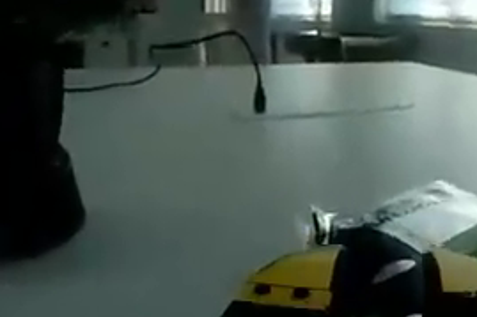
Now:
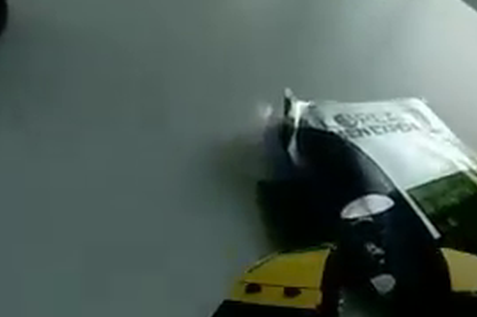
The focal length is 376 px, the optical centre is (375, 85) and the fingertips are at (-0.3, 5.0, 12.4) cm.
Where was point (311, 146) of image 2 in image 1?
[345, 242]
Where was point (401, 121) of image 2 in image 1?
[421, 201]
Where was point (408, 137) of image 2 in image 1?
[429, 210]
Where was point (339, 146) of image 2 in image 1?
[370, 235]
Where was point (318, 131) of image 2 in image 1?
[348, 230]
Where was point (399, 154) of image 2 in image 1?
[421, 226]
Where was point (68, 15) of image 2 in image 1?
[138, 200]
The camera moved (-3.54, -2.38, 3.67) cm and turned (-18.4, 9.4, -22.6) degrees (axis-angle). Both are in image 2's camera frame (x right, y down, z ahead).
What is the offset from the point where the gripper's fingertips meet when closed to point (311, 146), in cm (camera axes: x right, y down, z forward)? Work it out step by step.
In image 1: (345, 242)
Lens distortion: too large to triangulate
Depth ~ 16.4 cm
Right of the camera = (x - centre x) * depth / focal length = (311 - 375) * 16.4 / 376 = -2.8 cm
Down from the camera = (y - centre y) * depth / focal length = (146 - 85) * 16.4 / 376 = 2.7 cm
Offset = (right, down, depth) - fingertips = (-2.8, 2.7, 16.4) - (-0.3, 5.0, 12.4) = (-2.5, -2.3, 4.0) cm
Between the fingers? no
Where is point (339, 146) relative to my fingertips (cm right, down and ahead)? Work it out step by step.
In image 1: (370, 235)
Lens distortion: too large to triangulate
Depth ~ 16.9 cm
Right of the camera = (x - centre x) * depth / focal length = (339 - 375) * 16.9 / 376 = -1.6 cm
Down from the camera = (y - centre y) * depth / focal length = (146 - 85) * 16.9 / 376 = 2.7 cm
Offset = (right, down, depth) - fingertips = (-1.6, 2.7, 16.9) - (-0.3, 5.0, 12.4) = (-1.3, -2.3, 4.5) cm
Between the fingers? no
